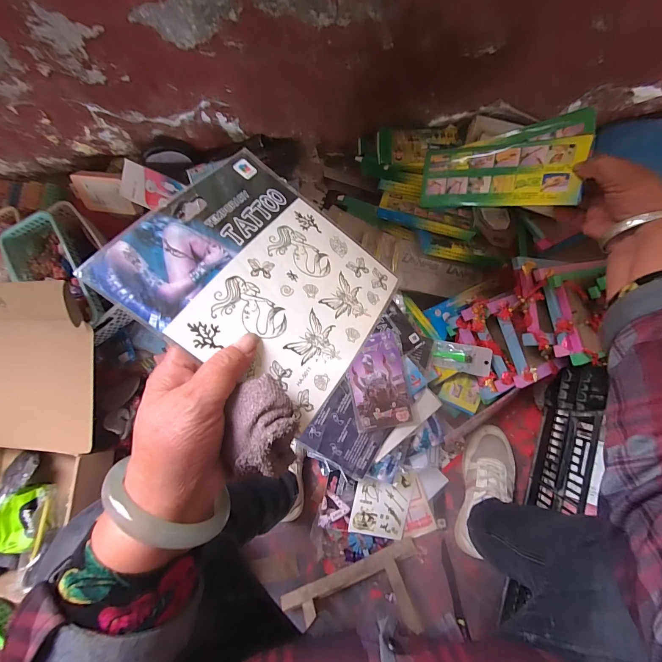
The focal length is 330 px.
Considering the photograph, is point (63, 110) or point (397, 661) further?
point (63, 110)

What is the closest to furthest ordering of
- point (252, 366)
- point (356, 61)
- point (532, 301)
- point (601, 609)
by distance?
point (252, 366) → point (601, 609) → point (356, 61) → point (532, 301)

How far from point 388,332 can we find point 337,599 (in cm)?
53.9

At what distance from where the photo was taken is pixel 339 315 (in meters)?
0.252

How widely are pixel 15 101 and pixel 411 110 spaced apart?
700mm

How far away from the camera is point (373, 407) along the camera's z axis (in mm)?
596

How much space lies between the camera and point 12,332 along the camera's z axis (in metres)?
0.679

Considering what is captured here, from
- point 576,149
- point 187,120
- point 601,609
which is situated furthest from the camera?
point 187,120

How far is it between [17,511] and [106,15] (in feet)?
2.903

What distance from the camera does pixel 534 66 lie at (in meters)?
0.500

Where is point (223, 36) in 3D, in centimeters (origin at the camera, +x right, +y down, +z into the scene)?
(-15.2, -41.7, 46.6)

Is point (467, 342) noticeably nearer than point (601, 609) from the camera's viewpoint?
No

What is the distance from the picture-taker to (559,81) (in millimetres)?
530

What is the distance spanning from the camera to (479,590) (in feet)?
2.073

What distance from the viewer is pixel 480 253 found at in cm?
64.2

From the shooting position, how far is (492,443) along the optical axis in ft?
2.073

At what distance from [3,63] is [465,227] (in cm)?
78.9

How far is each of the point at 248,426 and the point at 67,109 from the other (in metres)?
0.741

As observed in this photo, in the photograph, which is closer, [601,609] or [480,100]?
[601,609]

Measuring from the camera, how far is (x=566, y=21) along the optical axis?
0.434 m

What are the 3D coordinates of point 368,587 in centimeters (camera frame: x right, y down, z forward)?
(7.5, 51.7, 66.5)

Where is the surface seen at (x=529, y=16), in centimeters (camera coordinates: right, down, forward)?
(25.8, -41.0, 42.9)

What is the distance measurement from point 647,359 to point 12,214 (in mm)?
1150
